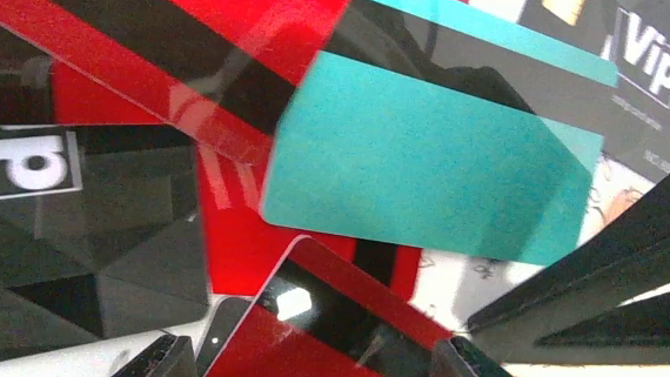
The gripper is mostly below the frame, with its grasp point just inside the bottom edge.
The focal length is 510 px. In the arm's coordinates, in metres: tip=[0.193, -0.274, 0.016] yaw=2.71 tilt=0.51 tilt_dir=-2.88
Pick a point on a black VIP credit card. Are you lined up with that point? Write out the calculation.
Black VIP credit card: pixel (24, 228)
Spot straight below the gripper: (295, 342)
Gap right in the image ≈ -0.047 m
Gap up in the image ≈ 0.029 m
Image right, in the arm's axes = (cos(yaw), sin(yaw)) = (cos(2.71), sin(2.71)) = (-0.908, 0.418)
Image up, in the arm's axes = (-sin(yaw), cos(yaw)) = (-0.418, -0.908)
Move = gap right × image right + gap up × image up = -0.047 × (-0.908, 0.418) + 0.029 × (-0.418, -0.908) = (0.031, -0.046) m
Target = tip + move = (0.193, -0.274) + (0.031, -0.046) = (0.224, -0.320) m
Length of the move = √(0.031² + (-0.046)²) = 0.055 m
Lined up (within 0.02 m)? 0.055 ≥ 0.02, so no
